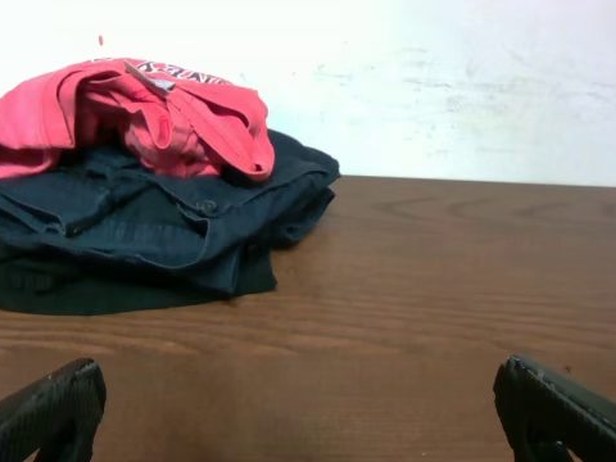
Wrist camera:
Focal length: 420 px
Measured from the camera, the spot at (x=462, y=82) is 57.3 centimeters away.
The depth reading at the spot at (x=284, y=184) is 36.4 centimeters.
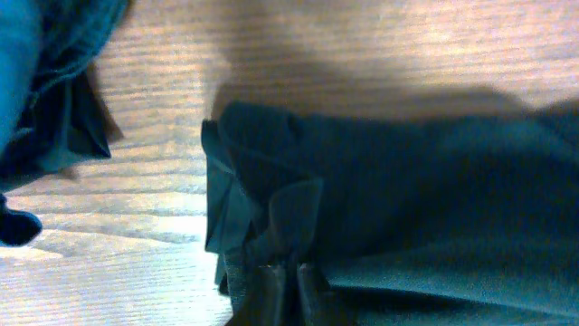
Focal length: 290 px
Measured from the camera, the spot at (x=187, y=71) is 17.7 centimeters away.
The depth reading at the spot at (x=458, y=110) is 18.5 centimeters.
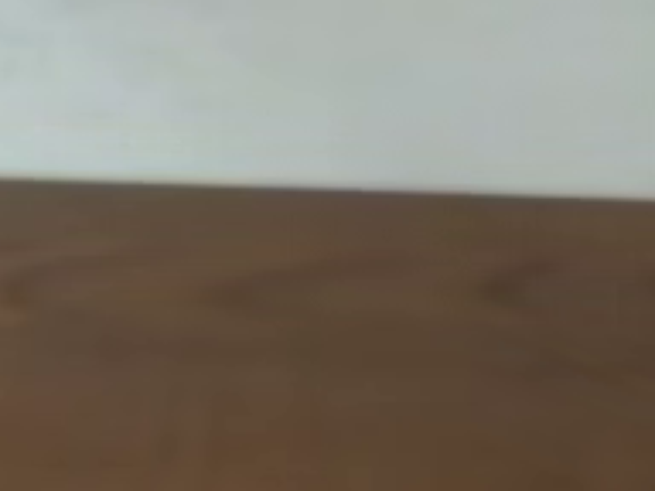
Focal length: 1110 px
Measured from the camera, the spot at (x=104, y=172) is 65.7 centimeters away.
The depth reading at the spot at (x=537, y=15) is 56.3 centimeters.
